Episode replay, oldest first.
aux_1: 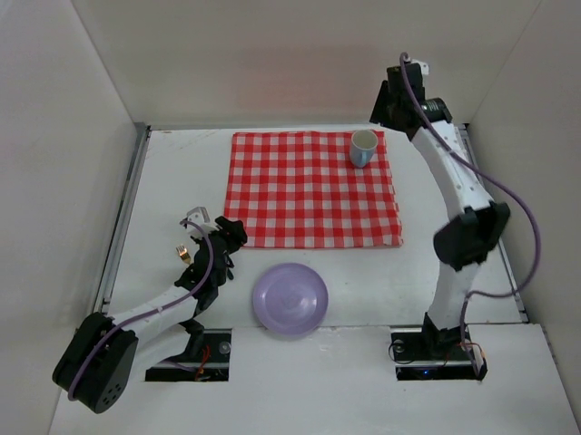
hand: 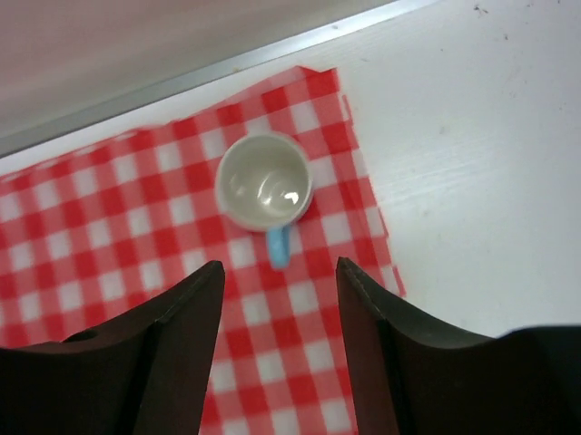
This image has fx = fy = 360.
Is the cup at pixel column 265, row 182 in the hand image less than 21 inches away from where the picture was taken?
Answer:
yes
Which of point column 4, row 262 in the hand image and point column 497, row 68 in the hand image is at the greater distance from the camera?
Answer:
point column 4, row 262 in the hand image
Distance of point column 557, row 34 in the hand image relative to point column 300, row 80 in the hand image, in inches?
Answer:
11
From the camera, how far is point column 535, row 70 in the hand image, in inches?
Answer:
15
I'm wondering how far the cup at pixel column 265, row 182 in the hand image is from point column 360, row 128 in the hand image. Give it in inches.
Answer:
5
